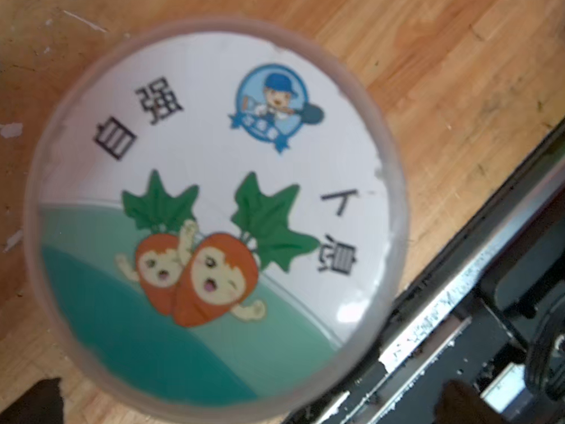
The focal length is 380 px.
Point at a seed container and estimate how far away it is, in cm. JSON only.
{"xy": [216, 220], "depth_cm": 8.0}
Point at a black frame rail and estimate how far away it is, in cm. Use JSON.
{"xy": [546, 218], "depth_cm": 17.2}
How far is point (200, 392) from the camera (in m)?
0.080
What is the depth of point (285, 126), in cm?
8.0
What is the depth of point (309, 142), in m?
0.080
